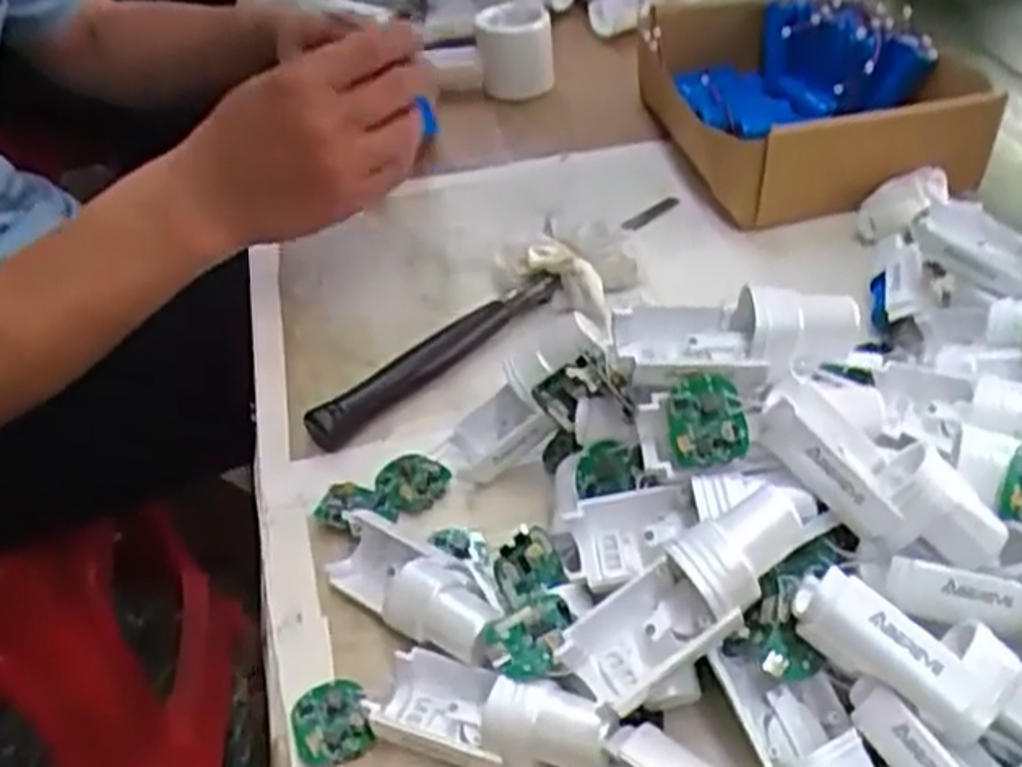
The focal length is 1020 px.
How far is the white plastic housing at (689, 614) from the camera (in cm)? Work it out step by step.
Endpoints: (585, 687), (808, 496)
Physical span ≈ 10.0 cm
Apparent span = √((808 − 585)² + (687 − 496)²) = 294 px
Distance = focal length × physical span / apparent span = 1020 × 10.0 / 294 = 34.7 cm
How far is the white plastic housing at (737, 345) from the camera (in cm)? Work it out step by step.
Endpoints: (613, 338), (862, 338)
Physical span ≈ 9.6 cm
Apparent span = 862 − 613 = 249 px
Distance = focal length × physical span / apparent span = 1020 × 9.6 / 249 = 39.3 cm
